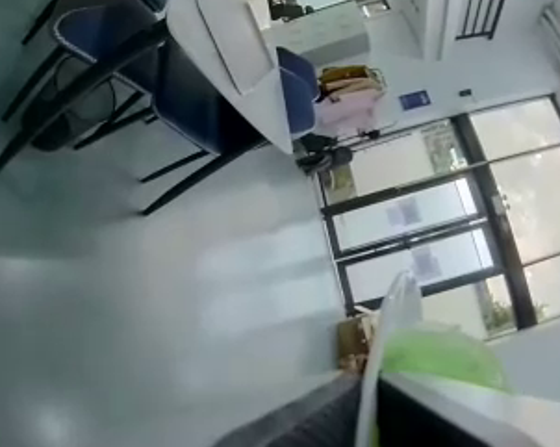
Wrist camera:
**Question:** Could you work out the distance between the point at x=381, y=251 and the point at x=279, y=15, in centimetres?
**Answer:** approx 456.1 centimetres

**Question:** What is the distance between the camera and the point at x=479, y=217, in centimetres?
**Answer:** Maybe 355.2 centimetres.

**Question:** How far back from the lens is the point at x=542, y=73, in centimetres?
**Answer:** Approximately 309.9 centimetres.

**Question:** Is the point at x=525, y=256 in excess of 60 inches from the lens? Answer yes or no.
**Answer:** Yes

